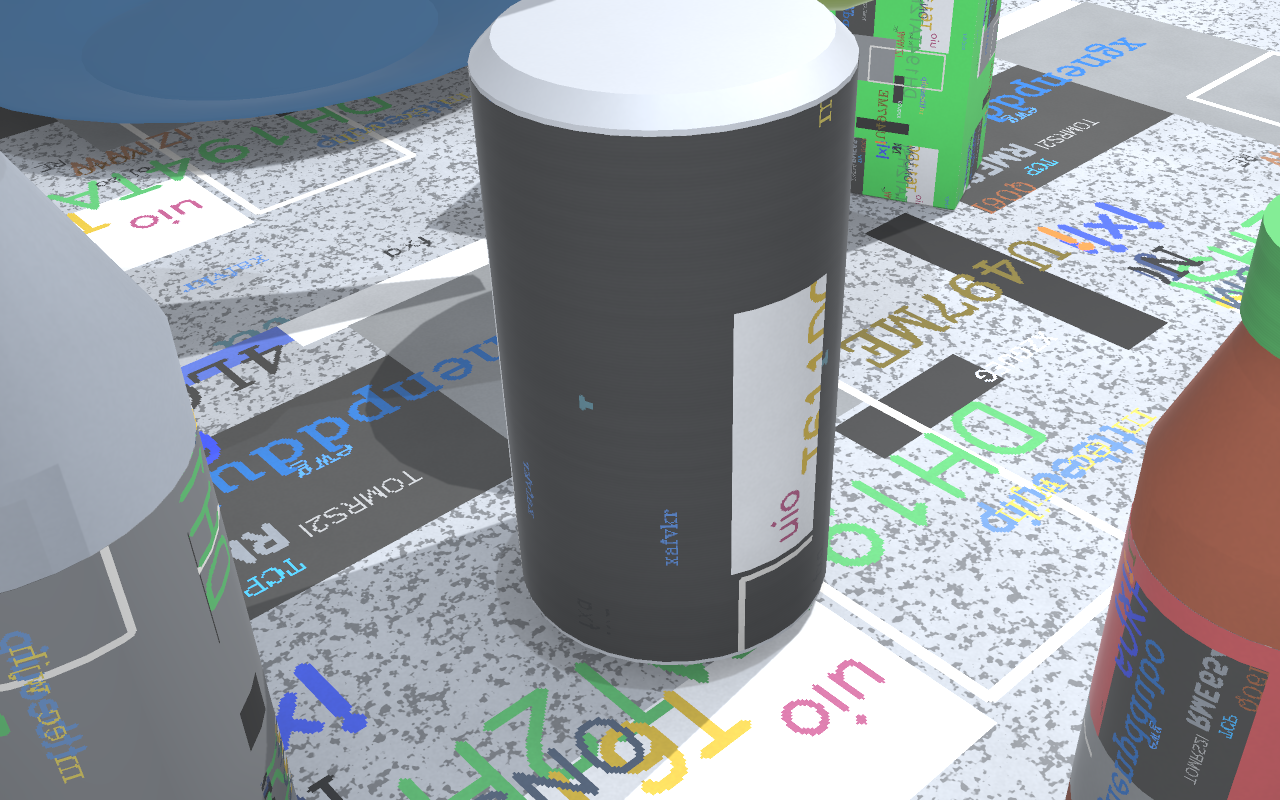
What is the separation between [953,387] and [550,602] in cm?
13.2

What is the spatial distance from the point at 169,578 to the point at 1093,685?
141 mm

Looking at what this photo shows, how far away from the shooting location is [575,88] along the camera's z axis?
0.689 feet

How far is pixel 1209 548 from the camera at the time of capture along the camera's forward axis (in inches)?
7.00

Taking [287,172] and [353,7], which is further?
[353,7]

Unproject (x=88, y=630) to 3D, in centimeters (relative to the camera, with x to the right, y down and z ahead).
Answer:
(-7.1, 3.0, 17.7)

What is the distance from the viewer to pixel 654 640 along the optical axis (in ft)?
0.881

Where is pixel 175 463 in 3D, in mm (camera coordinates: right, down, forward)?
(-62, 8, 184)

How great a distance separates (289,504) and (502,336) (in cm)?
9.8

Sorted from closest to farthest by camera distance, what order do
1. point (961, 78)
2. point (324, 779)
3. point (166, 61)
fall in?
point (324, 779), point (961, 78), point (166, 61)

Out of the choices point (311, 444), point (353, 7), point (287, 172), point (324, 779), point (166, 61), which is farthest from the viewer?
point (353, 7)

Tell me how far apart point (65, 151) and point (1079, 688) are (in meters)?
0.392

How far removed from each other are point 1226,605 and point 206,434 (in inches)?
9.89

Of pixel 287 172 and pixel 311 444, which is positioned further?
pixel 287 172

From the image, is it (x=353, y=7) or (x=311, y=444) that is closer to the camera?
(x=311, y=444)

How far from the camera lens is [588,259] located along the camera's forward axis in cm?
22.2

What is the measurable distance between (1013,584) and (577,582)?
96mm

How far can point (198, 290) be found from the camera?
406mm

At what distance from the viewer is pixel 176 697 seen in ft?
0.633

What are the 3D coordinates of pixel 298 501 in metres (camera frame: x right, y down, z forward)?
(-0.081, 0.024, 0.324)

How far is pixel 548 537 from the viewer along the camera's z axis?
267mm

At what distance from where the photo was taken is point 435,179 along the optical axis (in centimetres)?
46.2

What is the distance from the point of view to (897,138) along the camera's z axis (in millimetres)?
426
